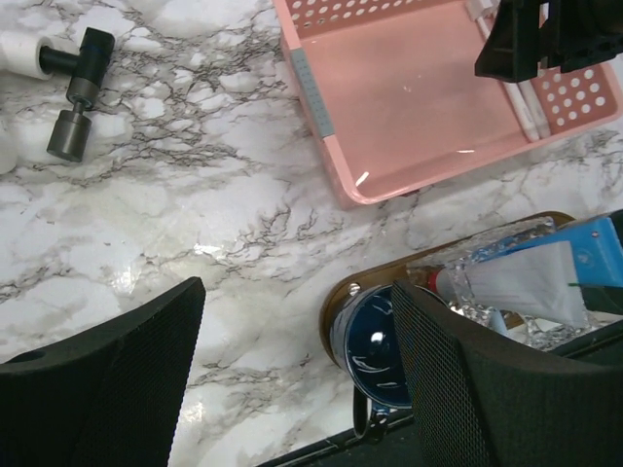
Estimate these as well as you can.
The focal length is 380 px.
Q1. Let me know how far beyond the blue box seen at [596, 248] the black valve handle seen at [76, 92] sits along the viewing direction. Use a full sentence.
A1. The black valve handle seen at [76, 92] is farther from the camera than the blue box seen at [596, 248] by 9.8 cm.

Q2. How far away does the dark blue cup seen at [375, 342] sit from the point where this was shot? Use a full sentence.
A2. The camera sees the dark blue cup seen at [375, 342] at a depth of 33.9 cm.

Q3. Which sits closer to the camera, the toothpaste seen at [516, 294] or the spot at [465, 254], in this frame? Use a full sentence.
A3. From the camera's viewpoint, the closer of the toothpaste seen at [516, 294] and the spot at [465, 254] is the toothpaste seen at [516, 294].

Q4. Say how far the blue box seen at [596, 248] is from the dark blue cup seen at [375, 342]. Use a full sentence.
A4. The segment joining the blue box seen at [596, 248] and the dark blue cup seen at [375, 342] has a length of 18.2 cm.

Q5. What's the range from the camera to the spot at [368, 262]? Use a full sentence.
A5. The estimated depth of the spot at [368, 262] from the camera is 39.2 cm.

